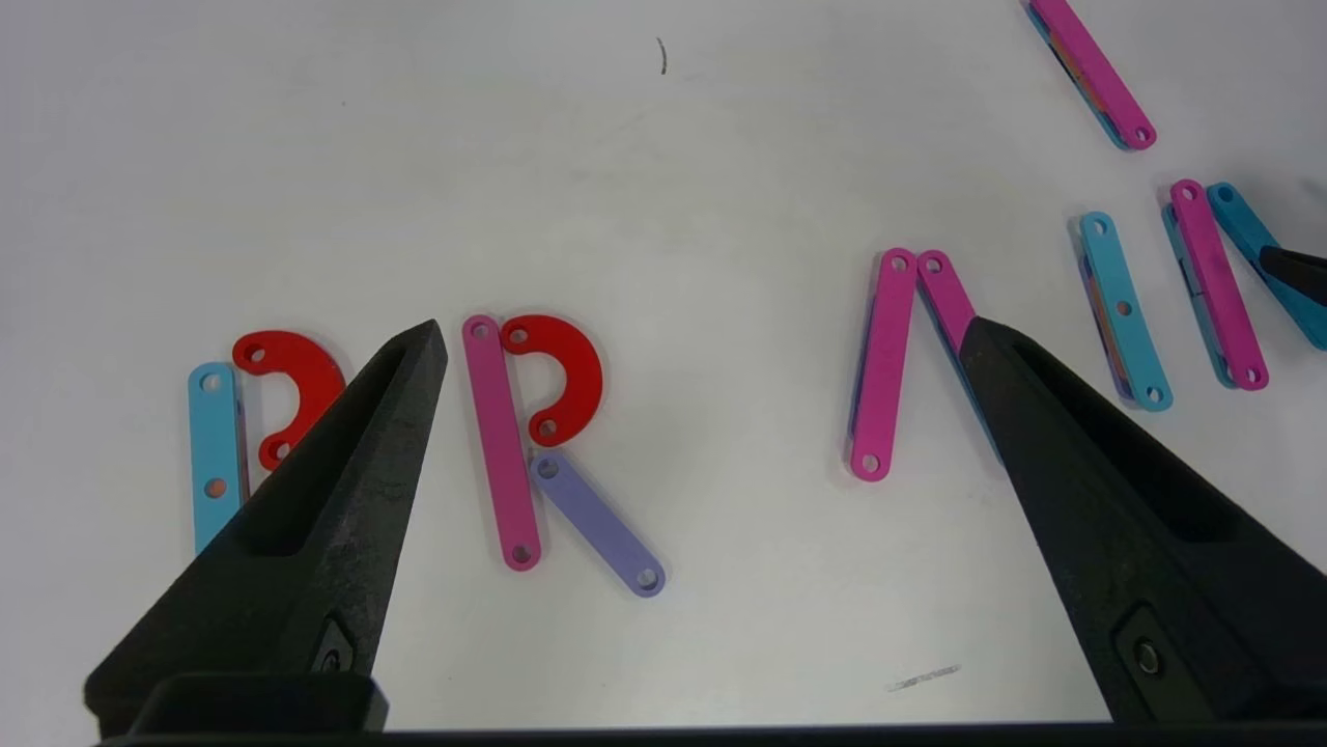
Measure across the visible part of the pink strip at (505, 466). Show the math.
Physical span ≈ 13.1 cm
Endpoints: (478, 316), (524, 570)
Span in pixels = √((524 - 478)² + (570 - 316)²) = 258 px
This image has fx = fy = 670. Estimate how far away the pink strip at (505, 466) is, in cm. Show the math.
Depth = focal length · physical span / span in pixels = 670 · 13.1 / 258 = 34.0 cm
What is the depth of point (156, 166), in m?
0.367
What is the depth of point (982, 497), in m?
0.351
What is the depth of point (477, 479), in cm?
33.1
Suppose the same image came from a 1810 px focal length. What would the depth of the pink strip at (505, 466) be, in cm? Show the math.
Depth = focal length · physical span / span in pixels = 1810 · 13.1 / 258 = 91.9 cm
